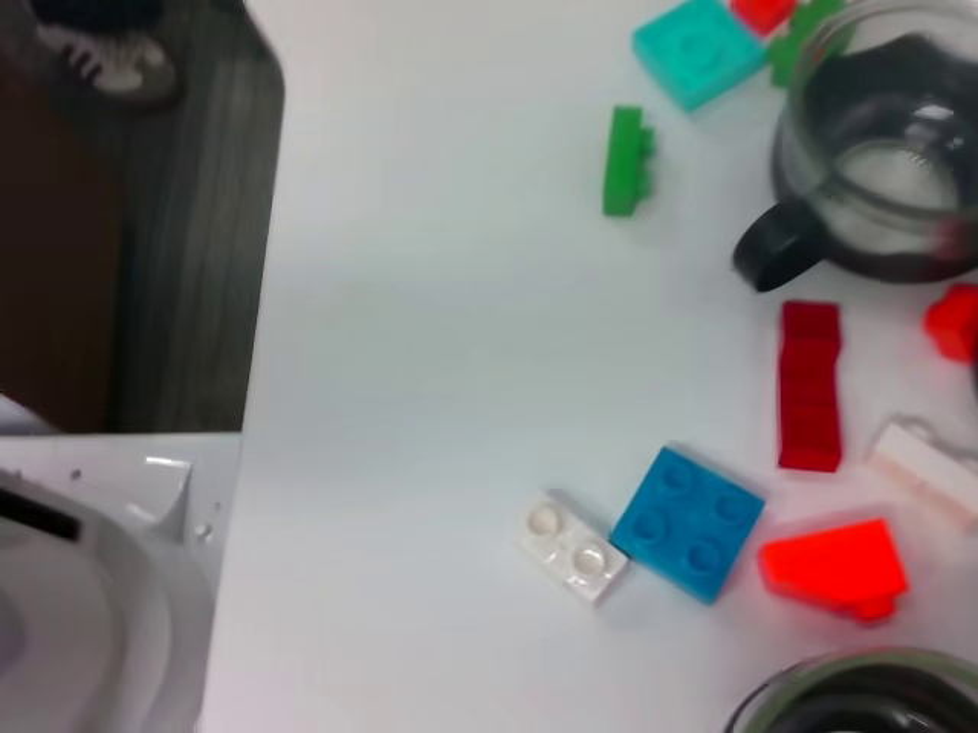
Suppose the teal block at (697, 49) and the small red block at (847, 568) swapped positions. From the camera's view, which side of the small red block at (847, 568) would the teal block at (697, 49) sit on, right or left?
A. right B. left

A. right

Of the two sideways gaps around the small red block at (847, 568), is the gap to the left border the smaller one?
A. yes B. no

B. no

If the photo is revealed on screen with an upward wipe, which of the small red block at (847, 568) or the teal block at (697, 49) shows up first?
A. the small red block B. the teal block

A. the small red block

